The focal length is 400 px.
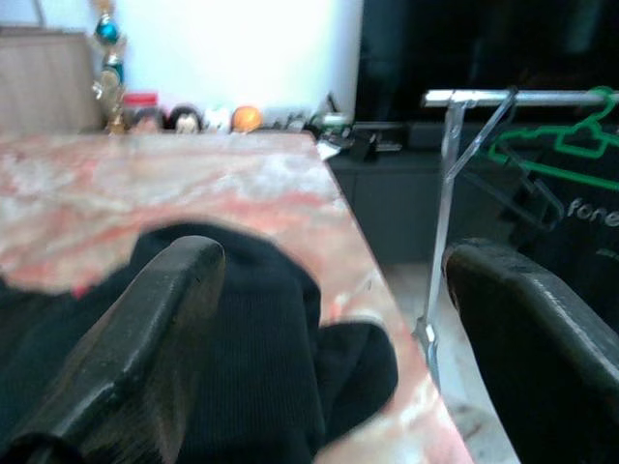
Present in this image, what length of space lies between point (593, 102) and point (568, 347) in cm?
76.0

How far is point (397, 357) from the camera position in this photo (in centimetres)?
25.0

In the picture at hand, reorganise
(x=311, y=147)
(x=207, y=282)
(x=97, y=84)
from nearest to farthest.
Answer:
1. (x=207, y=282)
2. (x=311, y=147)
3. (x=97, y=84)

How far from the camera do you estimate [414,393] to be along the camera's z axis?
0.225 m

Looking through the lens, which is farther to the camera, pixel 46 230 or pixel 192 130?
pixel 192 130

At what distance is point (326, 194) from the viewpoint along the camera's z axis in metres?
0.494

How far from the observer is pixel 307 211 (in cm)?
44.7

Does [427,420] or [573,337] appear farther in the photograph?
[427,420]

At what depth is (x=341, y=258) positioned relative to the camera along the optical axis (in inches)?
14.04

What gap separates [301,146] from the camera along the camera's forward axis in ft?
2.276

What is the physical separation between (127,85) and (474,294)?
4.477 feet

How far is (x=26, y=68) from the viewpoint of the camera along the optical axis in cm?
83.6

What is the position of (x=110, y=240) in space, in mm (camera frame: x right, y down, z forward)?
(-197, 9, 379)

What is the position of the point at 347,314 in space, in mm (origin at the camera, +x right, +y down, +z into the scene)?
(25, 61, 288)

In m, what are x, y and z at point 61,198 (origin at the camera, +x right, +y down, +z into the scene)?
(-0.303, -0.039, 0.468)

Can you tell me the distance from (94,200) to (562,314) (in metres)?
0.503

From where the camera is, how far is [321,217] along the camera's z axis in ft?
1.426

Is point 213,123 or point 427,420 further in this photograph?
point 213,123

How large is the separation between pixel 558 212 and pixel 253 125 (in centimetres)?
87.0

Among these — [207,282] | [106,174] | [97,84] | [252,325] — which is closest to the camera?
[207,282]

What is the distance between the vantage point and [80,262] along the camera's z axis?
342 mm

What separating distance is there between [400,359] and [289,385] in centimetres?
12.9

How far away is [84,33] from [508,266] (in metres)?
1.380
